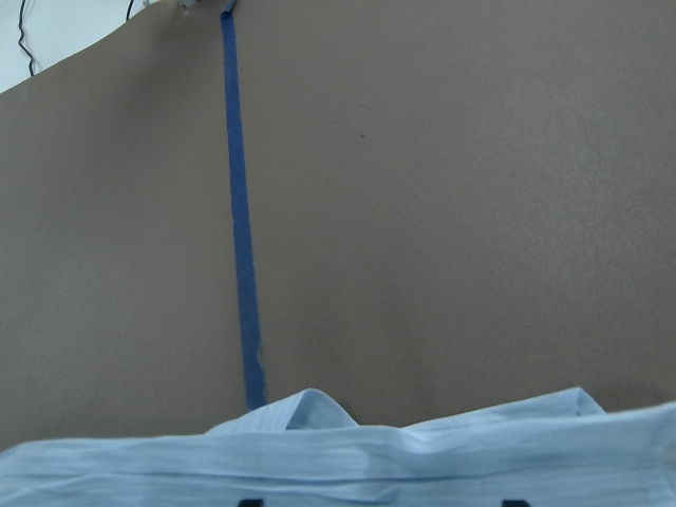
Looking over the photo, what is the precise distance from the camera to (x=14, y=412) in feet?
0.85

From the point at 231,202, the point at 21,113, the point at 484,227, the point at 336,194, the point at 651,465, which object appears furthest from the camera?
the point at 21,113

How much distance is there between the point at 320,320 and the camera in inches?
8.55

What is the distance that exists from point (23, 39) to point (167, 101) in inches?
23.10

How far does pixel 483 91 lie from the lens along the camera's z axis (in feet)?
0.79

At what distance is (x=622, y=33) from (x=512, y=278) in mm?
133

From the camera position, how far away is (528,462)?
16.1cm

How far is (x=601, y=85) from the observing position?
21.9 cm

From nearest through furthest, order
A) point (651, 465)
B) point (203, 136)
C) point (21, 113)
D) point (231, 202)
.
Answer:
point (651, 465) < point (231, 202) < point (203, 136) < point (21, 113)

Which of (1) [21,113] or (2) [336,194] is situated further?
(1) [21,113]

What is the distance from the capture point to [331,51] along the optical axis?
297 millimetres

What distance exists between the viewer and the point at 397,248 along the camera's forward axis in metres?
0.22

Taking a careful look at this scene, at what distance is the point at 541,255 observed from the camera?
194mm

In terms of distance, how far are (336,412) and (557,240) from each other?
111 mm

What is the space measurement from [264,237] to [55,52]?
2.041 feet

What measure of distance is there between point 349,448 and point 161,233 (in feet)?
0.55

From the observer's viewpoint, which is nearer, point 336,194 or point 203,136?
point 336,194

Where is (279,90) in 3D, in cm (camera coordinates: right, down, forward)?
(-3.7, -9.9, 29.9)

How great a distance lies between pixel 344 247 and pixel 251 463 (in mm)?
100

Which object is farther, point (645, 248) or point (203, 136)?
point (203, 136)

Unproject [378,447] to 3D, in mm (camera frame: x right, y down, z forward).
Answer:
(14, 70, 176)

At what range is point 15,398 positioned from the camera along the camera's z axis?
0.864ft

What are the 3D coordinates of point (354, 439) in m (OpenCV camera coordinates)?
(0.005, 0.068, 0.178)
